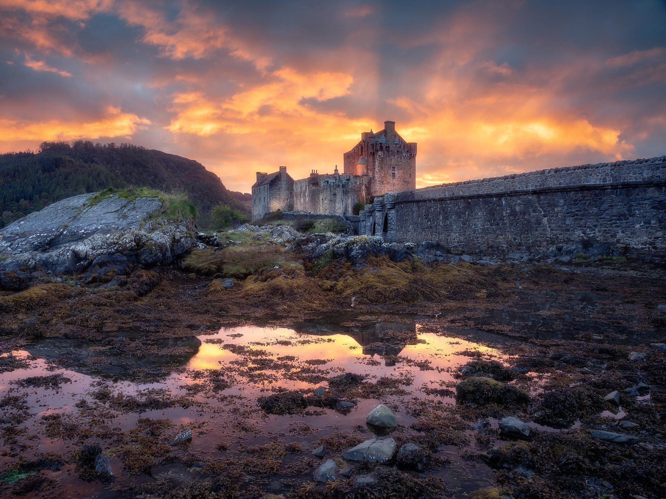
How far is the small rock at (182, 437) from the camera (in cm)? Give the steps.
Edges: (170, 443), (191, 437)
True size: about 24.1 cm
Size in pixels = sqrt((191 - 170)^2 + (443 - 437)^2) = 22 px
Focal length: about 370 px
Distance from the camera = focal length * true size / size in pixels = 370 * 24.1 / 22 = 405.3 cm
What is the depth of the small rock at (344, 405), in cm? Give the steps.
Edges: (336, 402), (354, 407)
True size: about 24.2 cm
Size in pixels = sqrt((354 - 336)^2 + (407 - 402)^2) = 19 px
Distance from the camera = focal length * true size / size in pixels = 370 * 24.2 / 19 = 471.3 cm
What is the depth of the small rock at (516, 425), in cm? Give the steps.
Edges: (498, 423), (530, 430)
True size: about 36.8 cm
Size in pixels = sqrt((530 - 498)^2 + (430 - 423)^2) = 33 px
Distance from the camera = focal length * true size / size in pixels = 370 * 36.8 / 33 = 412.6 cm
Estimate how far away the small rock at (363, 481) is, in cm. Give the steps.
Edges: (353, 482), (377, 480)
True size: about 20.5 cm
Size in pixels = sqrt((377 - 353)^2 + (482 - 480)^2) = 24 px
Distance from the camera = focal length * true size / size in pixels = 370 * 20.5 / 24 = 316.0 cm
